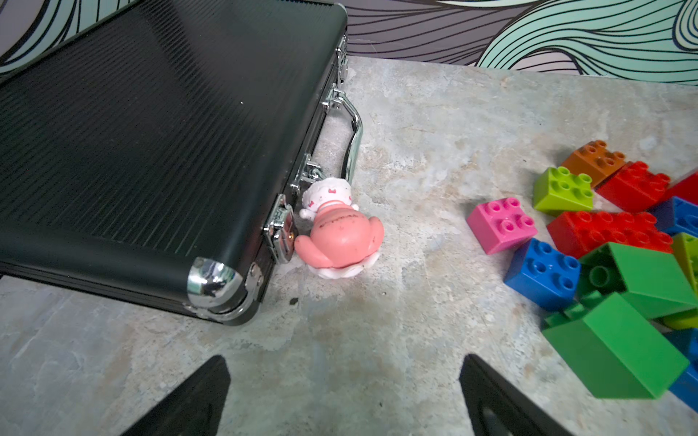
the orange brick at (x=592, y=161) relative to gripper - right by 22.1cm, up by 3.6cm and forward by 15.4cm
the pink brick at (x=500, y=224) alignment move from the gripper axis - right by 11.1cm and up by 0.8cm
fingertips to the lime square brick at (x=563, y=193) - 21.5cm
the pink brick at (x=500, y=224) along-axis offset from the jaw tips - 9.2cm
